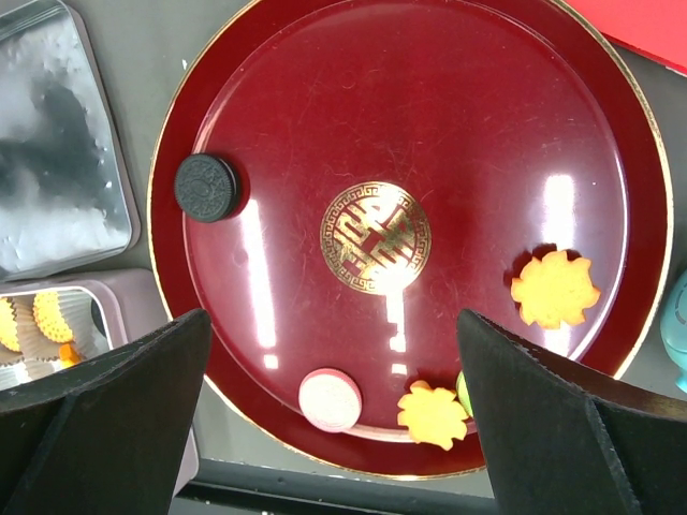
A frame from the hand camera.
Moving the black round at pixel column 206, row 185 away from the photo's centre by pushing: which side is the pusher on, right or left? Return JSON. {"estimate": "right"}
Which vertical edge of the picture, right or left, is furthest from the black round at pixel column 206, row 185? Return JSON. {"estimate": "right"}
